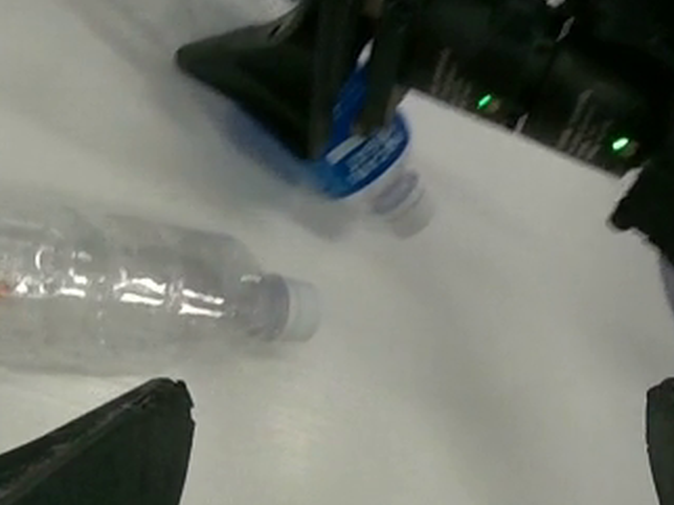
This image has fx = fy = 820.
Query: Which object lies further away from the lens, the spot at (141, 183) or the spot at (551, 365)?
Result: That would be the spot at (551, 365).
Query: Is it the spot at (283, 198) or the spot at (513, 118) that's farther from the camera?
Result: The spot at (283, 198) lies farther out.
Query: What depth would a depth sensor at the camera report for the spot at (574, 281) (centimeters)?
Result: About 60.5 centimetres from the camera.
